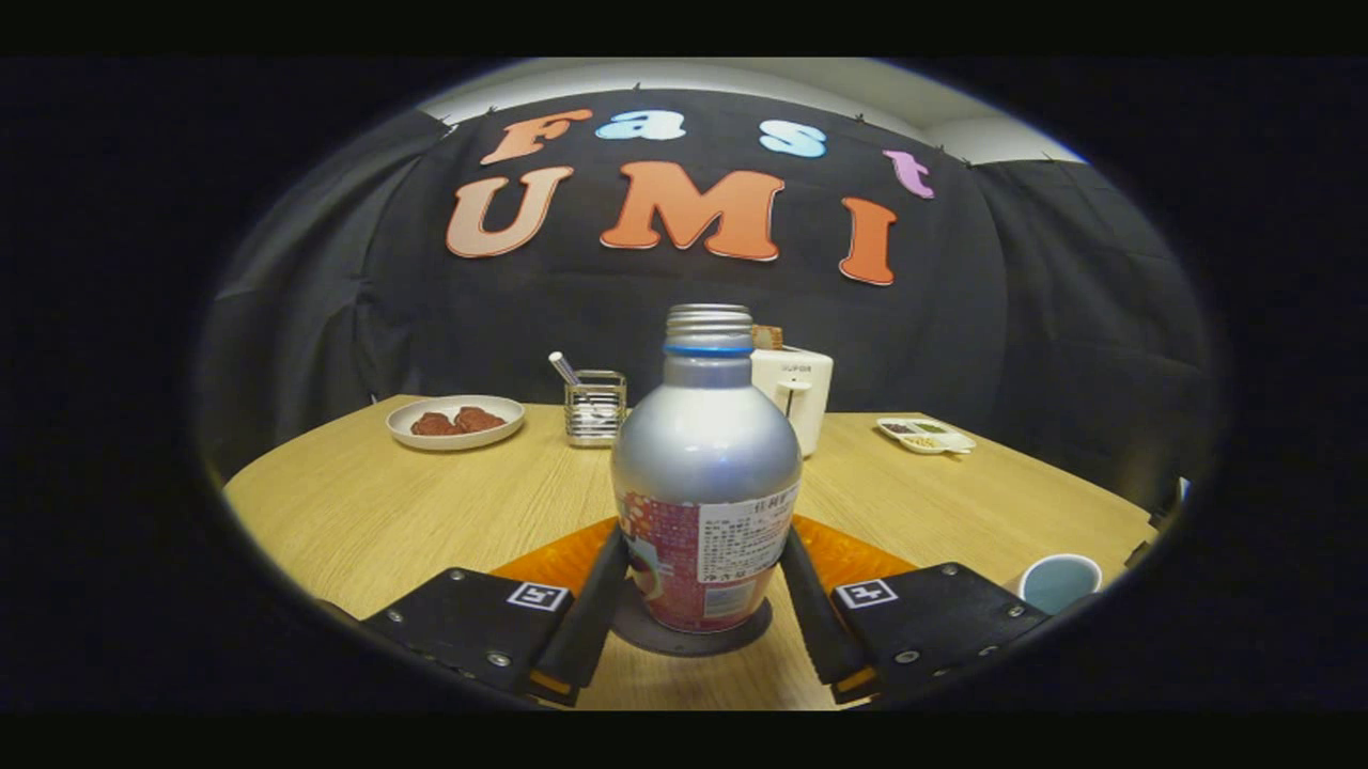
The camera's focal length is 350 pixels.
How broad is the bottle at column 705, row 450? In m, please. approximately 0.061m
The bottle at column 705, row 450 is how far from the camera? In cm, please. approximately 9.7cm
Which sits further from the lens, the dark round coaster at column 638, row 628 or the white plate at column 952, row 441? the white plate
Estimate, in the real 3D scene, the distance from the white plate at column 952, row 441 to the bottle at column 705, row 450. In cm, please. approximately 57.0cm
